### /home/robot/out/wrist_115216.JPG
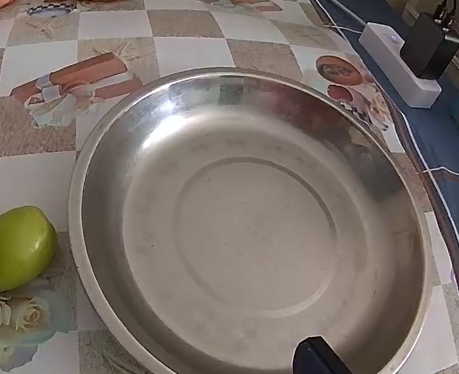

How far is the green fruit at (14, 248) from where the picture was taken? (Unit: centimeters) 16.4 cm
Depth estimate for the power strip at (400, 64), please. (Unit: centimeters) 38.1 cm
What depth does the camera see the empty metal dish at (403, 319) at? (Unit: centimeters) 20.6 cm
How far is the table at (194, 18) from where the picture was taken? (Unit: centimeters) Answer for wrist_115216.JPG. 35.1 cm
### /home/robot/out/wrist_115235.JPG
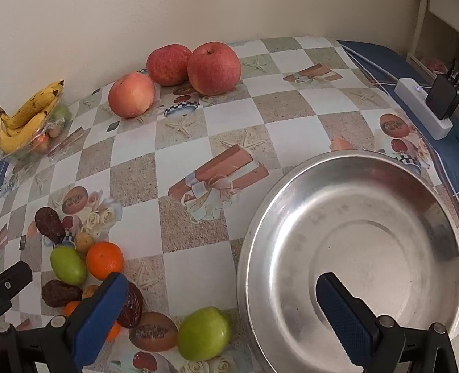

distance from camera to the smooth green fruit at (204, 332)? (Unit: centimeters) 13.3 cm
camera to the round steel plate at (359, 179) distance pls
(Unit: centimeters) 19.9 cm
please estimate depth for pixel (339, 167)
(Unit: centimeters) 19.5 cm
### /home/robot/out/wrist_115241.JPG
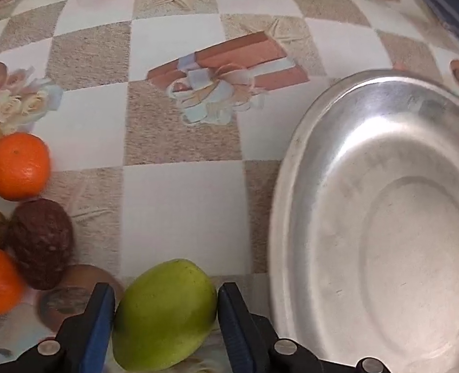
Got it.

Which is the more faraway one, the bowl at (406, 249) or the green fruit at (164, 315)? the bowl
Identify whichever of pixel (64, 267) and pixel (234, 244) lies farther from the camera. pixel (234, 244)
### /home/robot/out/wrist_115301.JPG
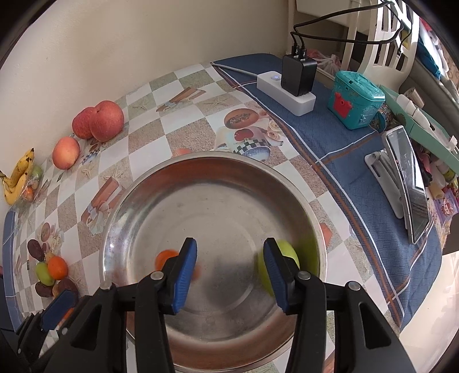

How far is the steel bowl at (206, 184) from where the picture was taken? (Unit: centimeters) 20.7 cm
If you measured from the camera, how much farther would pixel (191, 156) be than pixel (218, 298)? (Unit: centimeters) 3.6 cm
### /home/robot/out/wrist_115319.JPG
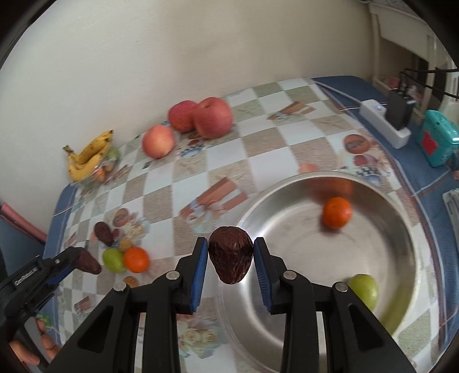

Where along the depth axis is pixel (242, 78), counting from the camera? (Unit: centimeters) 37.1 cm
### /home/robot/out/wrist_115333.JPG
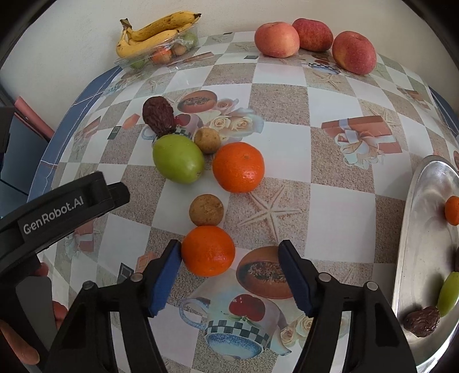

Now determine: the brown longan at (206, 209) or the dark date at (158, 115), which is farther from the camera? the dark date
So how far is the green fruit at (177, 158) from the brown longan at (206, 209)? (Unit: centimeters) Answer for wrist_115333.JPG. 4.6 cm
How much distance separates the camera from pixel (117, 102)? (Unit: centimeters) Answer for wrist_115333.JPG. 24.7 cm
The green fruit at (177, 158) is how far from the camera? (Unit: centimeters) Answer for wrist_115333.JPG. 13.1 cm
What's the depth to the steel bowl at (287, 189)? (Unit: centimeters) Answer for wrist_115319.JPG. 19.6 cm
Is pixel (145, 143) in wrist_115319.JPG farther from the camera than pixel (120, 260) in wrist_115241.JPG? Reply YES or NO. YES
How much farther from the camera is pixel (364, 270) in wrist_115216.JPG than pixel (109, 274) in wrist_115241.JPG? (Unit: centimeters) 10.9 cm
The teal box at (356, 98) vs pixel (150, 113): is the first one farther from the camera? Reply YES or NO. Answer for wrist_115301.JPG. NO
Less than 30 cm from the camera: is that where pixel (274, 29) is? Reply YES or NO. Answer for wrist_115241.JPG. YES
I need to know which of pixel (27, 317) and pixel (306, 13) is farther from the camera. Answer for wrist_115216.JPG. pixel (306, 13)
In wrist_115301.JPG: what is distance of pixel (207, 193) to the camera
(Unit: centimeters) 20.5 cm
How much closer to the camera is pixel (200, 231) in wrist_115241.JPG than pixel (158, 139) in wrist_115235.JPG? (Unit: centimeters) 11.5 cm
